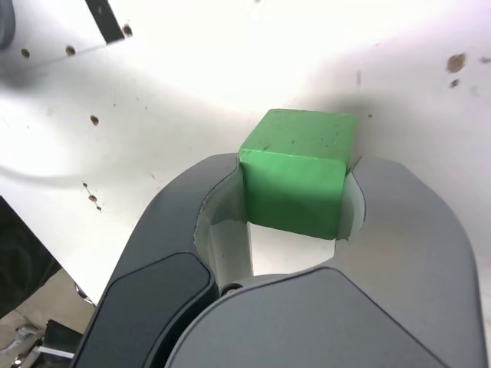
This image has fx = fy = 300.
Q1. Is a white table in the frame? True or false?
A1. True.

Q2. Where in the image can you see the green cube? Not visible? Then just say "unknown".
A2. (297, 172)

